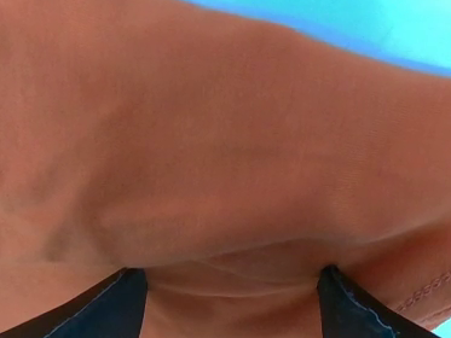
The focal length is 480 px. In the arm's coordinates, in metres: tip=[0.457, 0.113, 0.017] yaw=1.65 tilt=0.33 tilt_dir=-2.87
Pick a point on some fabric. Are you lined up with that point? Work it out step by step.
Fabric: pixel (75, 124)
Spot straight below the gripper: (231, 275)
Offset right in the picture ≈ -0.041 m
Offset up in the picture ≈ 0.048 m
Picture right, in the arm's axes = (cos(yaw), sin(yaw)) = (cos(1.65), sin(1.65)) = (-0.079, 0.997)
Picture up, in the arm's axes = (-sin(yaw), cos(yaw)) = (-0.997, -0.079)
Move = offset right * picture right + offset up * picture up = -0.041 * (-0.079, 0.997) + 0.048 * (-0.997, -0.079) = (-0.045, -0.045) m
Target = tip + move = (0.457, 0.113) + (-0.045, -0.045) = (0.412, 0.068) m
Length of the move = sqrt((-0.045)^2 + (-0.045)^2) = 0.064 m
Lined up (within 0.02 m)? 0.064 >= 0.02, so no
